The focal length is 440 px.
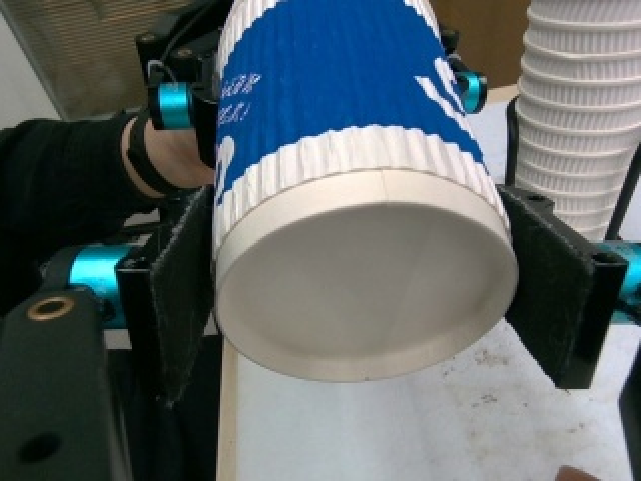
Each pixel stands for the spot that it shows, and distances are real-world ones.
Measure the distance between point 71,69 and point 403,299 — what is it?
2.862m

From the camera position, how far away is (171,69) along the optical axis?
15.6 cm

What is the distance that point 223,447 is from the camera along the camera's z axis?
27.4cm

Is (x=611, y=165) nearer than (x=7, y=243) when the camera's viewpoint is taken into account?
Yes

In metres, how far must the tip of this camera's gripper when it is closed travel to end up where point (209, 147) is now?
0.077

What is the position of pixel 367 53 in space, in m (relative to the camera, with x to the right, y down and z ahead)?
(0.010, -0.040, 0.093)

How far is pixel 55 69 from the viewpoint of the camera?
2.379 metres

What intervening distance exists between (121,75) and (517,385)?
106.64 inches

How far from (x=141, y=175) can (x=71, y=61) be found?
2.584 meters

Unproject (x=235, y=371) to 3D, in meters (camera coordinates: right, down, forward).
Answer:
(-0.062, 0.096, 0.318)

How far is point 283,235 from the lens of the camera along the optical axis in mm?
74

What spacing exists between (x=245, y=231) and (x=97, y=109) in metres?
2.888

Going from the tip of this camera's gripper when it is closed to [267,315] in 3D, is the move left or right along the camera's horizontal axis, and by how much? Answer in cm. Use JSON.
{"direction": "left", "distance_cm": 1.9}

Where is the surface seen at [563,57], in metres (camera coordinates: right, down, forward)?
(0.132, -0.100, 0.236)

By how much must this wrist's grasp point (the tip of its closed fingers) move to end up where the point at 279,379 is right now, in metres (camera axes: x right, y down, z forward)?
(-0.037, 0.092, 0.194)

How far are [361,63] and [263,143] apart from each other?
1.10 inches

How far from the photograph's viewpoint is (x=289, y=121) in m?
0.083

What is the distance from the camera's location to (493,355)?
296mm

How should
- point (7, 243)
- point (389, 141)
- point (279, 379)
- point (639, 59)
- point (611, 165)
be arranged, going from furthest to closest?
point (7, 243), point (279, 379), point (611, 165), point (639, 59), point (389, 141)

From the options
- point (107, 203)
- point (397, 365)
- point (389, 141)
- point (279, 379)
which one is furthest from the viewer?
point (107, 203)

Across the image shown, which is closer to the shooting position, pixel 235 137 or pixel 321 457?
pixel 235 137

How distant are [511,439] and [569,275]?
8.41 inches

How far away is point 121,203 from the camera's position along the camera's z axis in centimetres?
32.9

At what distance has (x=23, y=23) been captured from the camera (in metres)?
2.225

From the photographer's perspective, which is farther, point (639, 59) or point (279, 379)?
point (279, 379)

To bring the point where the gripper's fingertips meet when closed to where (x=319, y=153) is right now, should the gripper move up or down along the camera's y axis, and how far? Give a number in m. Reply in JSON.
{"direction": "up", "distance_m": 0.022}

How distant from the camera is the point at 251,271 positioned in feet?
0.258
